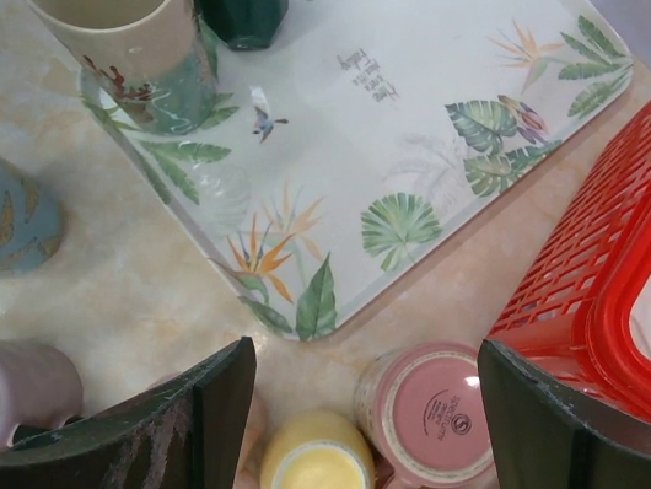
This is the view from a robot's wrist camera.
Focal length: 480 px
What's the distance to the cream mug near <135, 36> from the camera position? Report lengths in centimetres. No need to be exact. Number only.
28

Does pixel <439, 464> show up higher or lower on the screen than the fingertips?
lower

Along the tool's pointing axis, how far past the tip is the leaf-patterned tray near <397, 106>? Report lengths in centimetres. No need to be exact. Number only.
32

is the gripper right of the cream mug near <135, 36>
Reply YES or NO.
YES

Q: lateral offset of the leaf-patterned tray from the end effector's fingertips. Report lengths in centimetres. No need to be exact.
right: 2

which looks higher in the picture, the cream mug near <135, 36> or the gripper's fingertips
the cream mug near <135, 36>

